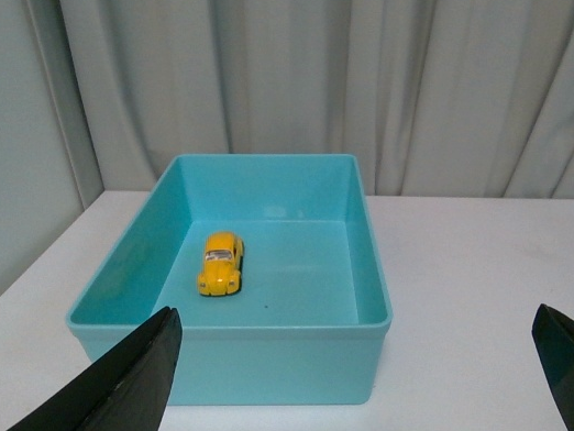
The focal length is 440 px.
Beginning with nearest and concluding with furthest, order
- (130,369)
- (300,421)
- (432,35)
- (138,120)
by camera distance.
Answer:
(130,369)
(300,421)
(432,35)
(138,120)

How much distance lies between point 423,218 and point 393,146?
115 millimetres

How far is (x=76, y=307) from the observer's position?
33.5cm

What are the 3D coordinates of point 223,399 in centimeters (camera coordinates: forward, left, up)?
(36.7, 5.2, -15.3)

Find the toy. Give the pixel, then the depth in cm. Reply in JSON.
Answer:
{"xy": [221, 263], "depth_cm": 48.0}

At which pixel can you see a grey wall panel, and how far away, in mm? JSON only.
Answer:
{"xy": [10, 113], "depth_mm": 521}

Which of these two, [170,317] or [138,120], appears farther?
[138,120]

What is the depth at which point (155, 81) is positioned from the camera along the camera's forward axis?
60.6 centimetres

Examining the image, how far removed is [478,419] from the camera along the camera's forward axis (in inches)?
13.78

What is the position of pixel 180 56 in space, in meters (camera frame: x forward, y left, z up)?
(0.570, 0.135, 0.204)

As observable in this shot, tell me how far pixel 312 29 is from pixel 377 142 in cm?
17.9

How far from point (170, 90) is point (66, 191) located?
8.04 inches

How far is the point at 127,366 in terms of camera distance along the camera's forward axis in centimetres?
8.0

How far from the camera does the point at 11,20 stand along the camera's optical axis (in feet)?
1.697

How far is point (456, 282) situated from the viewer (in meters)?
0.502

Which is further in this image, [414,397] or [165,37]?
[165,37]

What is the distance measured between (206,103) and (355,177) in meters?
0.234

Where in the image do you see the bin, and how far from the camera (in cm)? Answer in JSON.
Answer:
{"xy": [373, 278], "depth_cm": 35.9}

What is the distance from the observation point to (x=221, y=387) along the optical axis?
357 mm

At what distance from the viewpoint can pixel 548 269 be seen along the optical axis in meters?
0.520
